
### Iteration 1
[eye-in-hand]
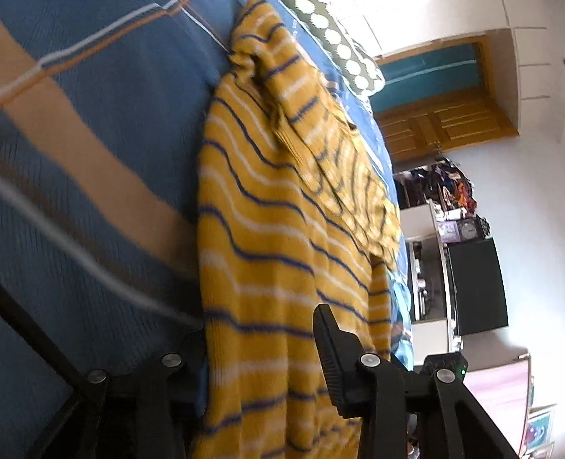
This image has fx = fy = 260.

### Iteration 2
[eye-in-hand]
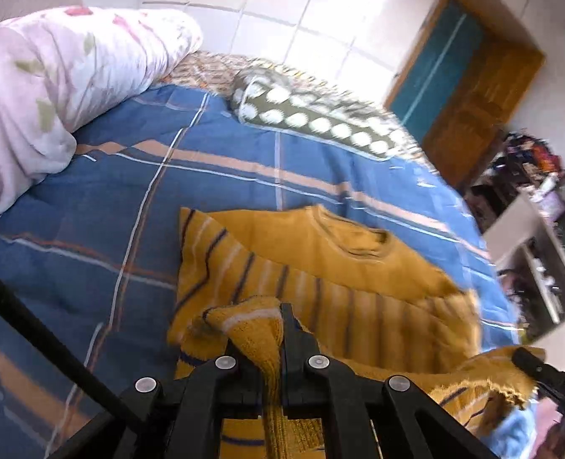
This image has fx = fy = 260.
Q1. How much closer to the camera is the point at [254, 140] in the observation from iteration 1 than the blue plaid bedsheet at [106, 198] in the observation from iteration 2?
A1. 0.13 m

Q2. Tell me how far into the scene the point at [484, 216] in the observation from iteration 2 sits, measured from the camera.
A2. 1.77 m

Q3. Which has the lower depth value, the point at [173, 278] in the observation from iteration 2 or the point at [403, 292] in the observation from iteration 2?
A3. The point at [173, 278] in the observation from iteration 2

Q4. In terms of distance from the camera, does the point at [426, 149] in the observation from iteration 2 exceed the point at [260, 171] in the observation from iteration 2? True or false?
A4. True

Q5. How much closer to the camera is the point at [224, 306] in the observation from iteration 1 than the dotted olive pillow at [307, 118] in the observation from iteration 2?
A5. 0.42 m

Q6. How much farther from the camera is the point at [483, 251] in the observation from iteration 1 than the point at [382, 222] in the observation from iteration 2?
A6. 1.10 m

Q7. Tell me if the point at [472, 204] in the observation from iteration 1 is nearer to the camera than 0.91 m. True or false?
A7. False

